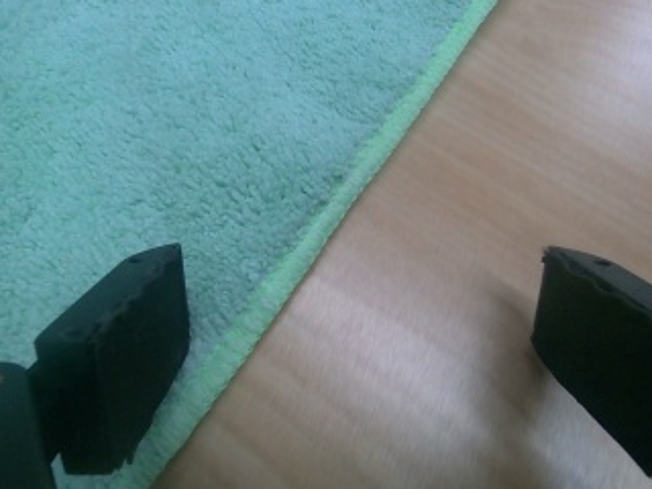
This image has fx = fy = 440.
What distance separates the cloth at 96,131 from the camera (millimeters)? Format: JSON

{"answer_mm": 111}

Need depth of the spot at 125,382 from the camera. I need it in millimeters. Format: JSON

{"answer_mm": 65}

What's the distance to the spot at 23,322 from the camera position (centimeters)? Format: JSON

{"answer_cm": 8.9}

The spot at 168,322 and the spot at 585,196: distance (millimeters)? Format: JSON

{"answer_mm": 111}

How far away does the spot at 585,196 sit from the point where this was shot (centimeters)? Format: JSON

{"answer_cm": 12.0}

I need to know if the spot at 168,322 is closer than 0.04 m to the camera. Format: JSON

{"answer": false}

